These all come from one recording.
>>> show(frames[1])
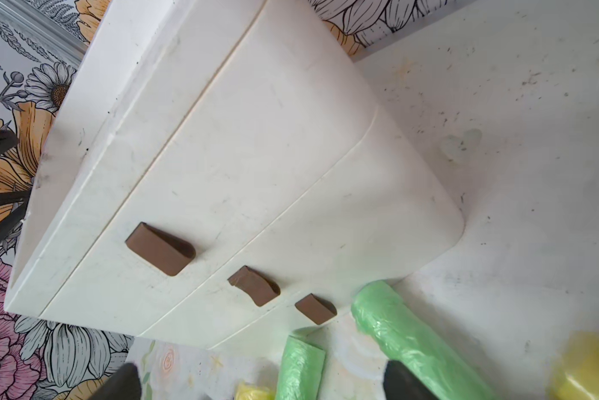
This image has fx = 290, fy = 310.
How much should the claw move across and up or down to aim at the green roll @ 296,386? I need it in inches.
Shift it 1.2 in right and 6.4 in down.
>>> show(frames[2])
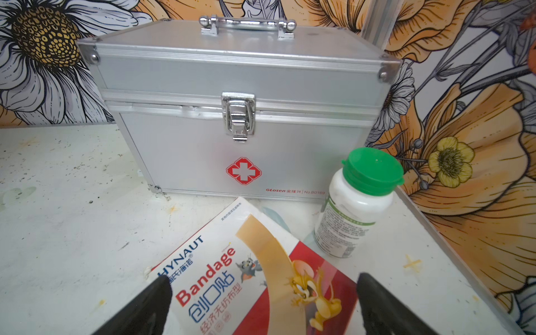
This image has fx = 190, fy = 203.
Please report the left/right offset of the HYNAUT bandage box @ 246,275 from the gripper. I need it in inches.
Looks like 0.5 in left.
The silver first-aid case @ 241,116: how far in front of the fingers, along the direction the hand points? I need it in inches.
Close to 4.3 in.
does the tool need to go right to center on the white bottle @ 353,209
yes
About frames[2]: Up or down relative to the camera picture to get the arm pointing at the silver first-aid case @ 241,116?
Go up.
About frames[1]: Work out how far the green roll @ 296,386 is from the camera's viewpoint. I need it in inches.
Approximately 10.3 in.
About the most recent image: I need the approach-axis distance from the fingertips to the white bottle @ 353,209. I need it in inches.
2.4 in.
